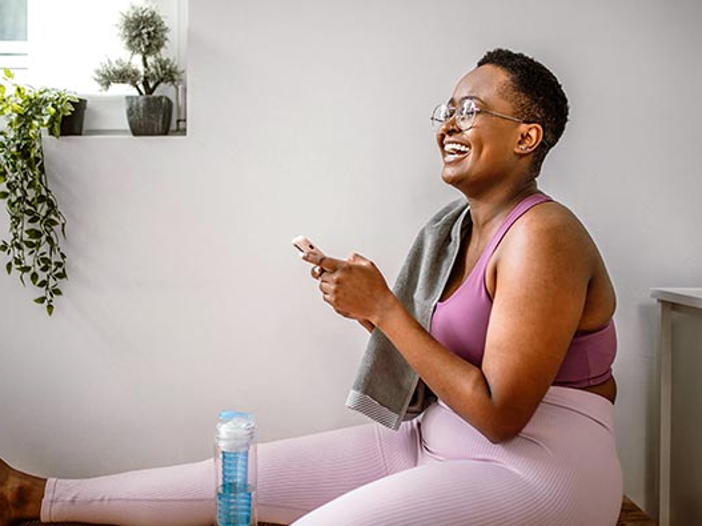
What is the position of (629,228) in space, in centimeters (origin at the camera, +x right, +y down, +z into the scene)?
(65, -8, 201)

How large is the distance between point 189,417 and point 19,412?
15.4 inches

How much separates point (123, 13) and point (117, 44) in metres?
0.14

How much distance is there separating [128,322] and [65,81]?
2.01ft

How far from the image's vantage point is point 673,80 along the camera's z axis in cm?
201

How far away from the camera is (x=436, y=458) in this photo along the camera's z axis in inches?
60.4

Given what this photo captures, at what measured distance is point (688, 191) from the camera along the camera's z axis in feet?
6.61

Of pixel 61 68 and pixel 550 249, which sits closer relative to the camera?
pixel 550 249

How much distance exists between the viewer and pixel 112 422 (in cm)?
202

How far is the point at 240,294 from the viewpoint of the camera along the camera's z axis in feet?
6.57

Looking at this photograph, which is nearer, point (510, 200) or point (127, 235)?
point (510, 200)

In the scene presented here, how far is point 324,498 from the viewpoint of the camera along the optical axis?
1.64 meters

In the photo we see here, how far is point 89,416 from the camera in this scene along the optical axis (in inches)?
79.4

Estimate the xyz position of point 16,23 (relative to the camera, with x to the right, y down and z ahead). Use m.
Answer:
(-0.81, -0.58, 2.13)

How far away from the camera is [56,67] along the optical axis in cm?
212

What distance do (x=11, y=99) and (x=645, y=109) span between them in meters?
1.43

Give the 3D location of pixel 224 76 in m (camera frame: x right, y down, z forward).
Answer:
(-0.29, -0.42, 1.98)

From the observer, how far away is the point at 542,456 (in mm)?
1357

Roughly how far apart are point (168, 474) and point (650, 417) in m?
1.11

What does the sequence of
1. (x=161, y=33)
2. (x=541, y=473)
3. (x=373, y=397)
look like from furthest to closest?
(x=161, y=33), (x=373, y=397), (x=541, y=473)

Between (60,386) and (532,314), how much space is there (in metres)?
1.19

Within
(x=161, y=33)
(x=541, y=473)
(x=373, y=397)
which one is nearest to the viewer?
(x=541, y=473)

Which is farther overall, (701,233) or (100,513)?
(701,233)
